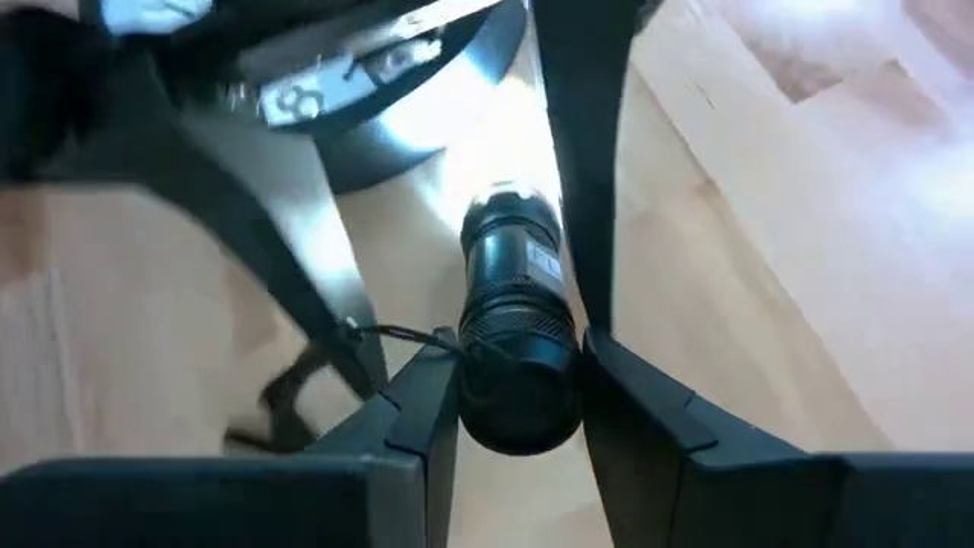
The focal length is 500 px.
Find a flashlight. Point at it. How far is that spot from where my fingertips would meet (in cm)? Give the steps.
Where the fingertips would meet: pixel (533, 360), depth ≈ 10.9 cm
Flashlight: pixel (519, 395), depth ≈ 9.0 cm
Forward = object depth - fingertip depth = 9.0 - 10.9 = -1.9 cm
Right of the fingertips ≈ -0.4 cm
Down from the fingertips ≈ 0.3 cm
Straight-line distance = √(forward² + right² + down²) = √((-1.9)² + (-0.4)² + 0.3²) = 2.0 cm
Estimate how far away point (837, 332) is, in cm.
17.6
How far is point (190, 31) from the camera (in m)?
0.094
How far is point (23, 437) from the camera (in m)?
0.206
